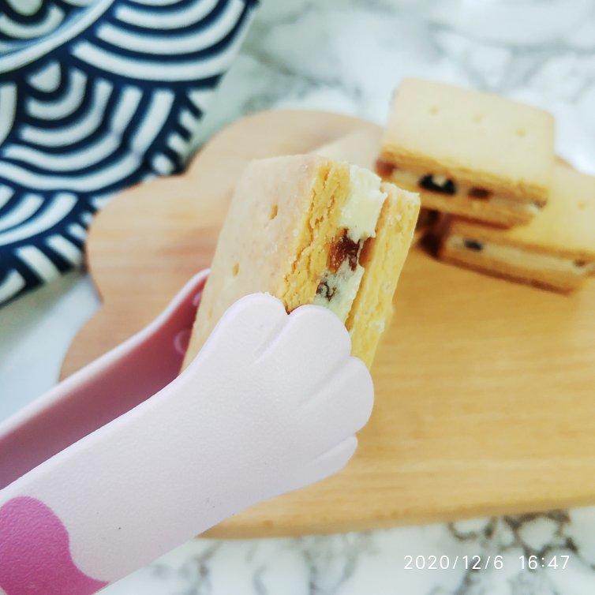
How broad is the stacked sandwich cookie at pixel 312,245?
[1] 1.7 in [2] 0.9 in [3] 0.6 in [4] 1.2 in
1
